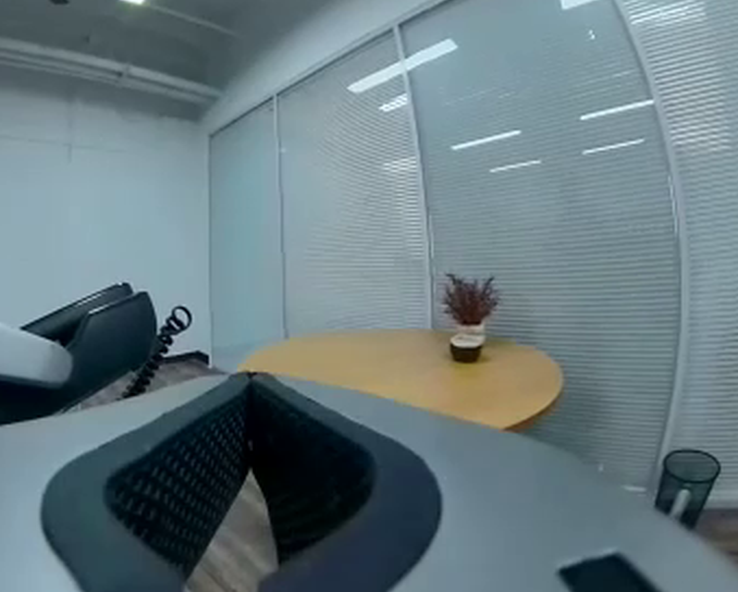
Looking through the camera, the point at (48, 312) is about 1.844 m away.
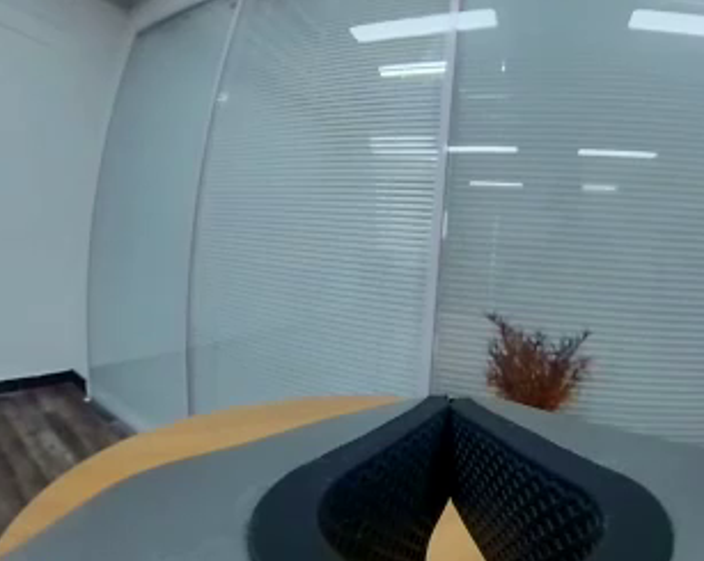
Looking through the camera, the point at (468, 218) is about 0.916 m away.
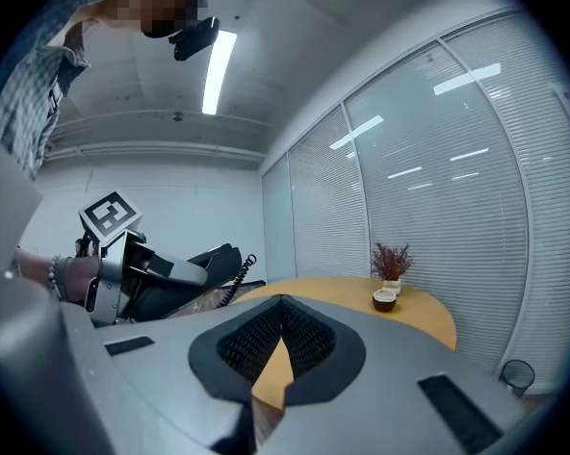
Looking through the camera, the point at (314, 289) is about 0.829 m away.
